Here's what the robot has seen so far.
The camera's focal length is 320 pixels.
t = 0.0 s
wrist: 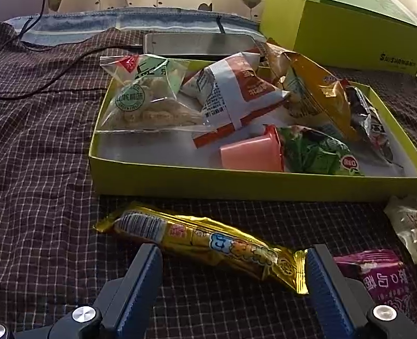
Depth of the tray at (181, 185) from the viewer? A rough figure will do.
8 inches.
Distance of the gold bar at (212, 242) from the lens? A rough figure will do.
7 inches.
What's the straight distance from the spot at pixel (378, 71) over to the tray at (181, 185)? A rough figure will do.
16 inches.
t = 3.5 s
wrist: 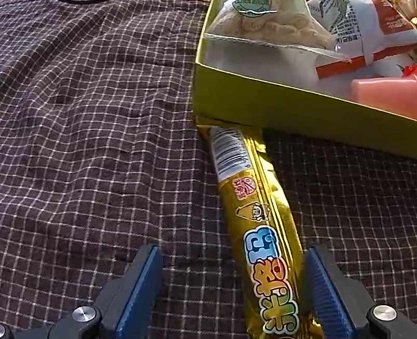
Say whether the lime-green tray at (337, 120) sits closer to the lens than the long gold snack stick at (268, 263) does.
No.
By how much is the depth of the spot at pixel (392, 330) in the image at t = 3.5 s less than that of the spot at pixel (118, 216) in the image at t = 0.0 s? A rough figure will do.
5 inches.
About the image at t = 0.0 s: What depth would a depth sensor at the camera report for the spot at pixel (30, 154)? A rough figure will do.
9 inches.
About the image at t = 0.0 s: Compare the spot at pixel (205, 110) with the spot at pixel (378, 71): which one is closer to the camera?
The spot at pixel (205, 110).
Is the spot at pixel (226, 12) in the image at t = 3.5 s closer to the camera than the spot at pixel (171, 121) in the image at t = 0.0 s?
Yes.
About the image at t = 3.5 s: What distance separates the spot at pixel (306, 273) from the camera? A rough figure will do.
4 inches.
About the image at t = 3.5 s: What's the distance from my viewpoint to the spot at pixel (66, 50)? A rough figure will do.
8 inches.
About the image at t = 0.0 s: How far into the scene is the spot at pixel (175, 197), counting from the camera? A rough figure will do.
9 inches.
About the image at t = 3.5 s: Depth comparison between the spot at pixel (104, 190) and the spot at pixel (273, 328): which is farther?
The spot at pixel (104, 190).
